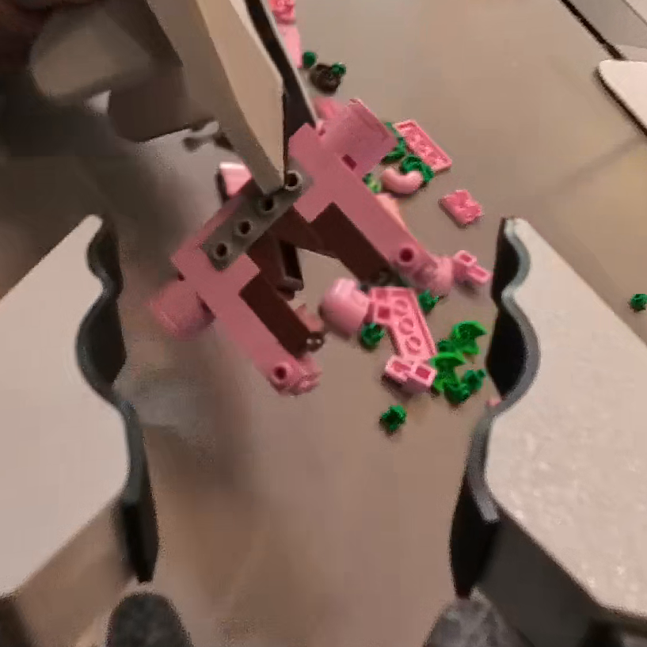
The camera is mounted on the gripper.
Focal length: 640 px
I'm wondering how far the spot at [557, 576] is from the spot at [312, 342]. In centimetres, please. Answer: They're about 9.4 cm apart.
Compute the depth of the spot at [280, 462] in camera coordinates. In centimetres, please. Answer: It's about 19.3 cm away.
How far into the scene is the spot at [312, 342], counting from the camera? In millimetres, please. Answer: Roughly 156 mm.
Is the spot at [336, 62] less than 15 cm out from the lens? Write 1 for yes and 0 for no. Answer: 0
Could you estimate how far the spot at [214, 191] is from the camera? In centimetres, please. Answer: 23.8 cm, roughly.
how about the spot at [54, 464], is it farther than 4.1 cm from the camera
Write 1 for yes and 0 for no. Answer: 1
